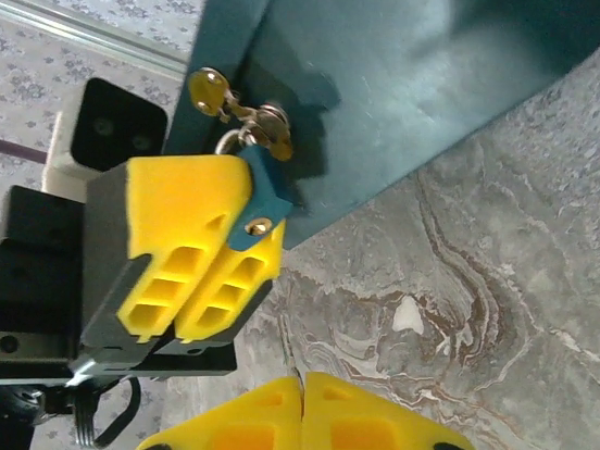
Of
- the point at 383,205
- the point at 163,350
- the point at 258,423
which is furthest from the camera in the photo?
the point at 383,205

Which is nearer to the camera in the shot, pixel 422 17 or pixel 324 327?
pixel 422 17

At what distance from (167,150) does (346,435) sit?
140 mm

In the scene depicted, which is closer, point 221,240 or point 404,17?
point 404,17

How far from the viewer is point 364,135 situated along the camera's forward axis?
12.1 cm

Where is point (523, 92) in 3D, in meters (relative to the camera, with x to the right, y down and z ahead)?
(0.047, -0.028, 0.090)

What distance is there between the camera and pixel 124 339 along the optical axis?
0.444 feet

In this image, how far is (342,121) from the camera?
12.1 cm

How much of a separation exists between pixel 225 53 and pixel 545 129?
0.395 feet

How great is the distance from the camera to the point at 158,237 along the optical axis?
11.7 centimetres

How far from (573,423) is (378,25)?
12.9cm

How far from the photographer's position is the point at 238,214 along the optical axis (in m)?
0.12

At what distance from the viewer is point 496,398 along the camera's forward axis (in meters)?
0.15

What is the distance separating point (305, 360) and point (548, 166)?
0.19m

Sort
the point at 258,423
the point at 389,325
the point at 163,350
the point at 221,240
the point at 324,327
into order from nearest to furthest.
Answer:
the point at 258,423 < the point at 221,240 < the point at 163,350 < the point at 389,325 < the point at 324,327

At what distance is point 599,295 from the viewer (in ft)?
0.43

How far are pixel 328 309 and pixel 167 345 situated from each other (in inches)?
5.36

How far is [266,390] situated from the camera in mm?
82

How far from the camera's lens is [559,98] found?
15.7 cm

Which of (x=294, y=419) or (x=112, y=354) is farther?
(x=112, y=354)

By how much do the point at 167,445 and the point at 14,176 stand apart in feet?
2.41

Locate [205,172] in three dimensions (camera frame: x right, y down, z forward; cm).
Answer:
(-2.8, -1.6, 12.6)

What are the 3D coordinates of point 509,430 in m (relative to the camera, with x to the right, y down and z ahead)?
(0.073, 0.072, 0.145)
